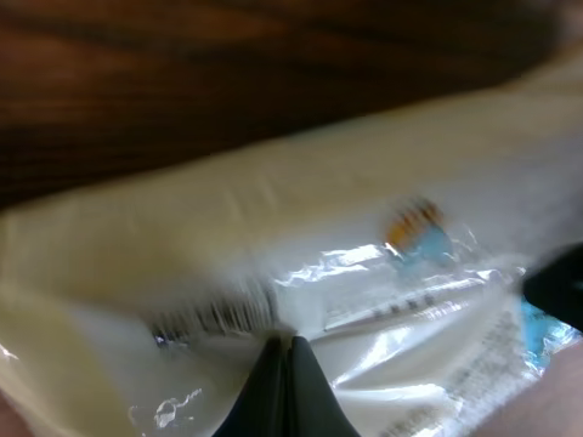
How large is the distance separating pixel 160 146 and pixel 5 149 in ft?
0.09

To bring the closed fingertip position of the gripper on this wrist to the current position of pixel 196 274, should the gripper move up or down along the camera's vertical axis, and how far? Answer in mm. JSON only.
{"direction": "up", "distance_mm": 21}

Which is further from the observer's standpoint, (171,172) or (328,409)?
(171,172)

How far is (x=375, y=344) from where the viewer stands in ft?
0.36

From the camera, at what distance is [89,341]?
0.08m

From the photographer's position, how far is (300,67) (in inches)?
3.86

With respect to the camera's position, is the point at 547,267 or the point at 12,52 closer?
the point at 12,52

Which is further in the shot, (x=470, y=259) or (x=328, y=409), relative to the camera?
(x=470, y=259)

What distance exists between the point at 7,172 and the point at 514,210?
0.14 metres

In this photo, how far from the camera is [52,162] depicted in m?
0.08

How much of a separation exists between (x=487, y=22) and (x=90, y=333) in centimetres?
14.5

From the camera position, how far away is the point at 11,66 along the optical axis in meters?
0.07

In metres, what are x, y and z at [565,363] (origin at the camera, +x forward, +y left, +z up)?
(0.241, -0.168, -0.089)

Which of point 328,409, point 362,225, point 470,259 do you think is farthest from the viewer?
point 470,259

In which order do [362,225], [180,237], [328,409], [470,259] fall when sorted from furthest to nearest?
[470,259], [362,225], [180,237], [328,409]

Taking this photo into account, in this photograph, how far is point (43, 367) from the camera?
78 millimetres

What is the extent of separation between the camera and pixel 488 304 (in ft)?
0.43

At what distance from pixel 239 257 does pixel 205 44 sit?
0.05 m

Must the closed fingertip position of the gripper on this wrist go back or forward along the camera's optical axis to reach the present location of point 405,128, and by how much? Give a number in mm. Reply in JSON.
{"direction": "forward", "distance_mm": 19}

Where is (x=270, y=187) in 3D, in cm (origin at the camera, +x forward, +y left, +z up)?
(9.4, 0.5, 0.7)

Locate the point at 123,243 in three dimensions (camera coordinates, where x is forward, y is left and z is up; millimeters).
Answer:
(81, 35, -5)

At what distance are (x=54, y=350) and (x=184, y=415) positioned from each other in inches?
1.38

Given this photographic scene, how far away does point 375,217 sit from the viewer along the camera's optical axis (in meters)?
0.11

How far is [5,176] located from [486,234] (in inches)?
5.09

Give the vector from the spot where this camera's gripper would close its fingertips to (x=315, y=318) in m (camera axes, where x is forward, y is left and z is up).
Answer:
(0.006, -0.008, 0.008)

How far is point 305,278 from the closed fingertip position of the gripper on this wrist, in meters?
0.02

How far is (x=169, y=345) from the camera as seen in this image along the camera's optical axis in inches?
3.45
